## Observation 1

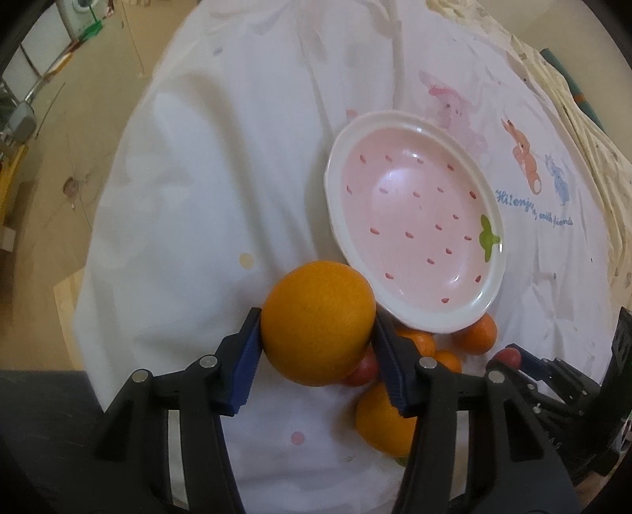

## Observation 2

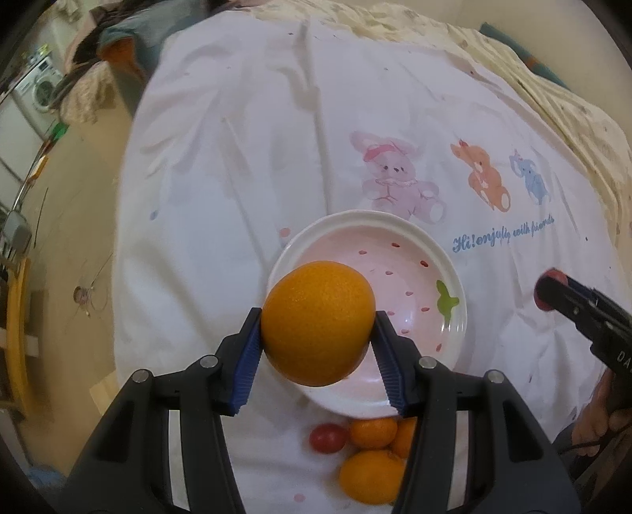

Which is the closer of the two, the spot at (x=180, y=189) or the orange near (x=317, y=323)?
The orange near (x=317, y=323) is closer.
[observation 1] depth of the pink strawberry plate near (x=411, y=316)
Its depth is about 6 inches.
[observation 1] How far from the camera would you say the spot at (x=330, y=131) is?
The camera is 7 inches from the spot at (x=330, y=131).
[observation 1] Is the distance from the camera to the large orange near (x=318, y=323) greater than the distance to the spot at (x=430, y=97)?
No
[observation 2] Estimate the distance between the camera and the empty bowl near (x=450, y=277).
I'd say 9 inches.
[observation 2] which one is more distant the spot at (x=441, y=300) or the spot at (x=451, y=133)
The spot at (x=451, y=133) sits farther back.
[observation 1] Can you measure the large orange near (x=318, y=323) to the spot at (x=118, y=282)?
~5 inches
